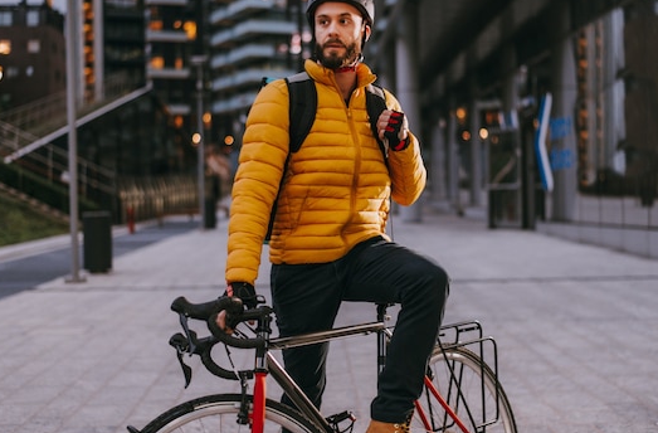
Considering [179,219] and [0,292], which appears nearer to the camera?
[0,292]

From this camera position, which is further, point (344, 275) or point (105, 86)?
point (105, 86)

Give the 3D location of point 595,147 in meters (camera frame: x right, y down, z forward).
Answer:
(5.76, -1.48, 18.89)

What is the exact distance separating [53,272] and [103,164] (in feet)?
61.1

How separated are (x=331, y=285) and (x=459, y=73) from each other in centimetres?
3561

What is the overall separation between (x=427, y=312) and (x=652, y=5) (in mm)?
14299

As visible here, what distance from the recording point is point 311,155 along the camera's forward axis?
9.87 feet

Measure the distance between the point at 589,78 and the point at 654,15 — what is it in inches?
163

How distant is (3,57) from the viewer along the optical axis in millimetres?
26514

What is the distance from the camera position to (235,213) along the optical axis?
9.33 feet

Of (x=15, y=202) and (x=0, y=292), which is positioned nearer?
(x=0, y=292)

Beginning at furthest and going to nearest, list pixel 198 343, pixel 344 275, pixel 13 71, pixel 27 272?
pixel 13 71
pixel 27 272
pixel 344 275
pixel 198 343

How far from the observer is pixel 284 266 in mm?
3146

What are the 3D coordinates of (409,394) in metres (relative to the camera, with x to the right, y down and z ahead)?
(0.26, 0.57, 2.84)

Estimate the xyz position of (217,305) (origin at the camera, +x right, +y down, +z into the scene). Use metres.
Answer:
(-0.32, 0.25, 2.53)

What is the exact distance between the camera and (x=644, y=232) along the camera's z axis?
15627 mm

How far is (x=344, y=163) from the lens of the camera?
9.93 ft

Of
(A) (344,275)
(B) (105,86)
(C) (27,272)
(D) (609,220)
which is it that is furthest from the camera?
(B) (105,86)

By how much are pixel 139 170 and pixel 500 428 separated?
35.0 m

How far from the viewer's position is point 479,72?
3479 cm

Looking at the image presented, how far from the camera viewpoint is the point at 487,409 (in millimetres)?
3342

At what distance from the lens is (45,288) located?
12.1 metres

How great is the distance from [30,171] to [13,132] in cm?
289
